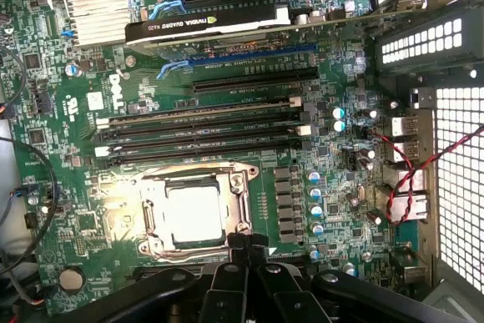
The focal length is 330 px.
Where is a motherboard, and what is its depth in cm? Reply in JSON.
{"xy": [219, 140], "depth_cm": 24.9}
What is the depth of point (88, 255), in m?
0.277
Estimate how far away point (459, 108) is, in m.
0.181
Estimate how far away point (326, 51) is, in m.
0.237
